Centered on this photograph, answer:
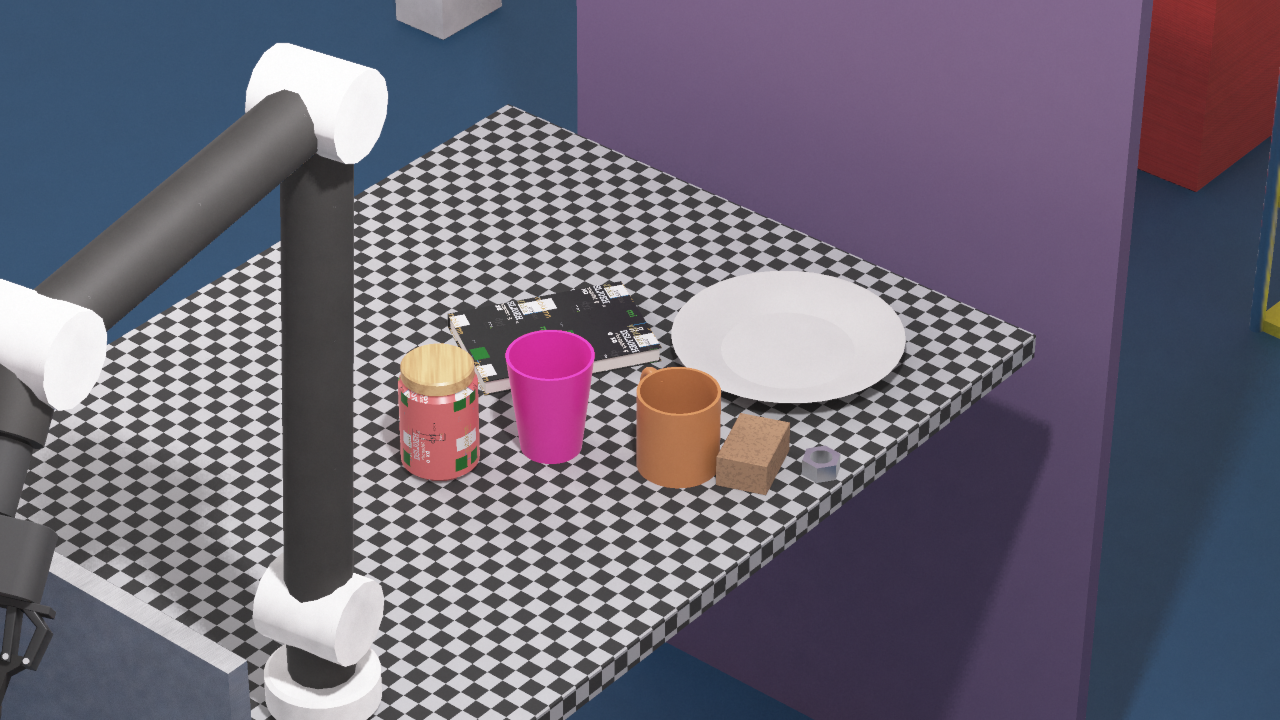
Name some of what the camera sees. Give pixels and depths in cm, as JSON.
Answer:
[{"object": "cup", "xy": [550, 393], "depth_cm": 337.4}, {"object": "jar", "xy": [438, 412], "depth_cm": 335.9}]

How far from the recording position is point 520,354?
134.82 inches

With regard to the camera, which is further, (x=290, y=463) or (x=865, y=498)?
(x=865, y=498)

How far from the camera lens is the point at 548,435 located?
3409mm

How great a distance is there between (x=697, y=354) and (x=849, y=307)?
171 mm

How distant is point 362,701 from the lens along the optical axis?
3113mm

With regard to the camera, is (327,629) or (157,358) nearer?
(327,629)

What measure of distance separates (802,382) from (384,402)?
39.8cm

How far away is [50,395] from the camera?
2.645 metres

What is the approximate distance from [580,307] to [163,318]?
0.408 metres

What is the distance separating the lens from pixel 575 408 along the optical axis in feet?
11.149

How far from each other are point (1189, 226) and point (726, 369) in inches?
69.66

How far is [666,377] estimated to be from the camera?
3.420 m

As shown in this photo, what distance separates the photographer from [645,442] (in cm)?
339.1

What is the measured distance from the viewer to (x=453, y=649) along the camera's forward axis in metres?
3.211

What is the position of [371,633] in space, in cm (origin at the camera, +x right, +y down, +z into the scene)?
(-22.5, 22.9, 310.8)

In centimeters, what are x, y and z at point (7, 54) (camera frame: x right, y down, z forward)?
(-94.7, -45.7, 554.8)

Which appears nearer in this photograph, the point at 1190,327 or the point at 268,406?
the point at 268,406
